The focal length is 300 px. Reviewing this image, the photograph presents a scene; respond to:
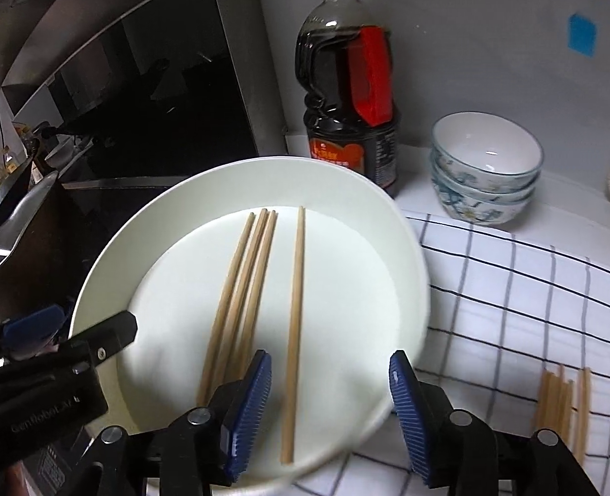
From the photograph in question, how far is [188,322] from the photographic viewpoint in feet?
0.83

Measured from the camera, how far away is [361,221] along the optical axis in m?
0.27

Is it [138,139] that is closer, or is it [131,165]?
[138,139]

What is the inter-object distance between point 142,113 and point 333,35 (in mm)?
316

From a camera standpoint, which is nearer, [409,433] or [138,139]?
[409,433]

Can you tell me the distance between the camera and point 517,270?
0.787 ft

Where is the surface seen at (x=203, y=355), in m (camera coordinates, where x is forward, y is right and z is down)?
(0.229, -0.086, 0.086)

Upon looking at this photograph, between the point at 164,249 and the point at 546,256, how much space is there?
40.8 centimetres

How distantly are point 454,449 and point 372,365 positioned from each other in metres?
0.15

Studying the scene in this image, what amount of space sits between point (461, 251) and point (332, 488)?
237 mm

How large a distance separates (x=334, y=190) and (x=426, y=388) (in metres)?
0.22

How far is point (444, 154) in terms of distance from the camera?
0.25m

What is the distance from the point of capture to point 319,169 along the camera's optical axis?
27.9cm

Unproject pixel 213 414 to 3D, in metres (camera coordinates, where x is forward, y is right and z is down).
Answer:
(0.072, -0.026, 0.045)

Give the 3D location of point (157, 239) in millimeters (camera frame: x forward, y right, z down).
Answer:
(307, -163, -14)

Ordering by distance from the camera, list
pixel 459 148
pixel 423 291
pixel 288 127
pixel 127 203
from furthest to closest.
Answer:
pixel 127 203 → pixel 288 127 → pixel 459 148 → pixel 423 291

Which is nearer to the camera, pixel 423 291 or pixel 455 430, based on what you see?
pixel 455 430

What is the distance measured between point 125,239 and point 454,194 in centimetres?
33.2

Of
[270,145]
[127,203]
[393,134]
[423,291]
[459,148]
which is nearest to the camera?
[423,291]

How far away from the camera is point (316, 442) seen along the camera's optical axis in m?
0.17

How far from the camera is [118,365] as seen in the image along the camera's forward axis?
0.23 m

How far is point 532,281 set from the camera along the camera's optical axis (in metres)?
0.23

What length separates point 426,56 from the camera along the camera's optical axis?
27.7 cm
